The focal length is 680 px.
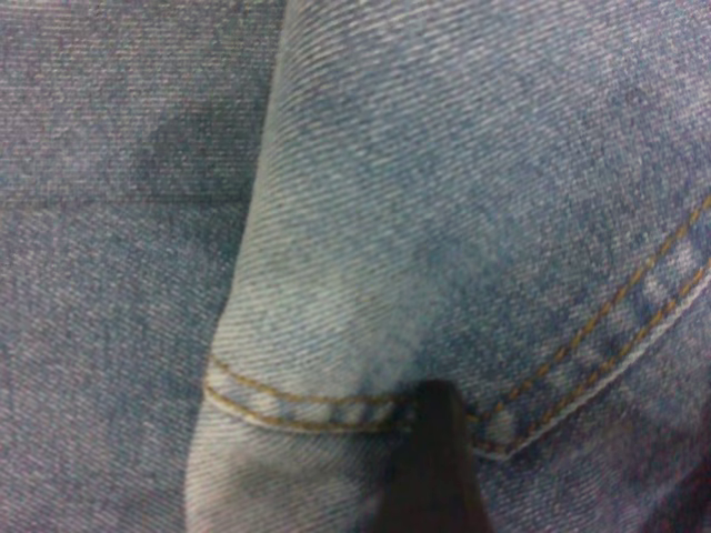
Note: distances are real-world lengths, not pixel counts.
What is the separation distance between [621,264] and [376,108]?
5.1cm

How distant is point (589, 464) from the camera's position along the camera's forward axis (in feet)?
0.40

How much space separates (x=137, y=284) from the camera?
14.0 cm

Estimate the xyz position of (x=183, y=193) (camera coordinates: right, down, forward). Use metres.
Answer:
(-0.037, -0.017, 0.142)

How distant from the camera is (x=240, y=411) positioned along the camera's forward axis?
11.2 centimetres

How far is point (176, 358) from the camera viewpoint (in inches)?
5.49

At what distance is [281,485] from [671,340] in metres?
0.07

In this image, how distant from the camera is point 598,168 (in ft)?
0.38

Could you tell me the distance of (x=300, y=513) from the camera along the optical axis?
4.40 inches

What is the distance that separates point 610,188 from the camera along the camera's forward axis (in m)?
0.12

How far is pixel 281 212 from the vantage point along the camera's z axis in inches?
4.32

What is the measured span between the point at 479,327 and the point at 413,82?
0.139 ft

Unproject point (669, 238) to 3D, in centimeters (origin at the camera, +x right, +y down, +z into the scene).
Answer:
(5.4, -0.7, 12.1)

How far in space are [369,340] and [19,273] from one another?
0.08m

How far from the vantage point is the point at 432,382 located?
0.402ft

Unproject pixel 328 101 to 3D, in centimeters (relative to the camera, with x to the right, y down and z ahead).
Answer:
(-0.6, -2.8, 10.8)

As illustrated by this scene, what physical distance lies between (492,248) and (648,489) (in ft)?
0.18

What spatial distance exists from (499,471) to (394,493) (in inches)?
1.46
